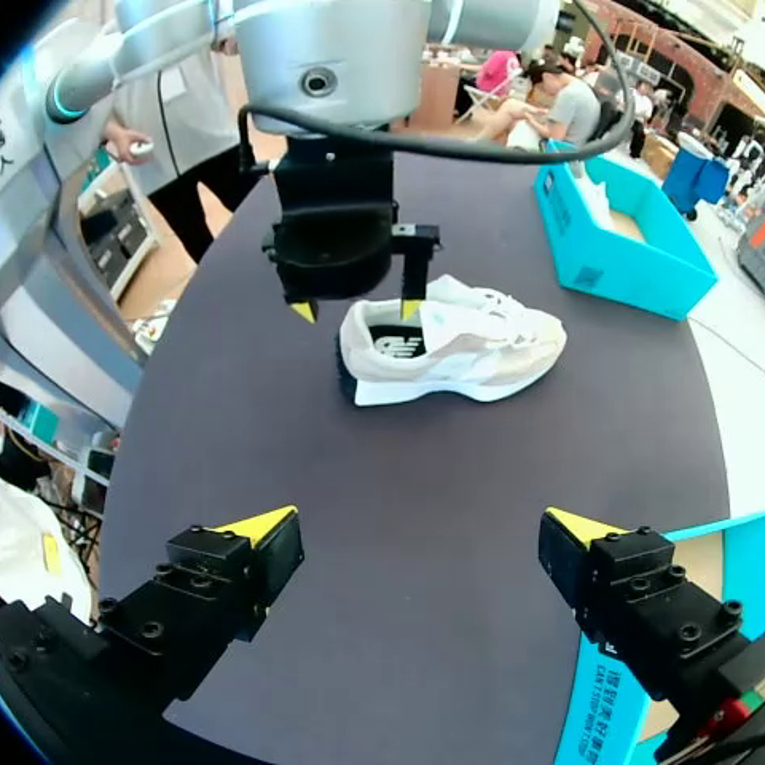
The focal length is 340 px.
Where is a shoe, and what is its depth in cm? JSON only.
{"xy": [472, 343], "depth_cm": 32.6}
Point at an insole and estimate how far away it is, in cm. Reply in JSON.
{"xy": [394, 341], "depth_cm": 38.7}
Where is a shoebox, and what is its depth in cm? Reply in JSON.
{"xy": [646, 263], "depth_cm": 43.0}
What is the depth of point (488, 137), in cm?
170.6
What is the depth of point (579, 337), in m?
0.477
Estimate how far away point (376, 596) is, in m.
0.306
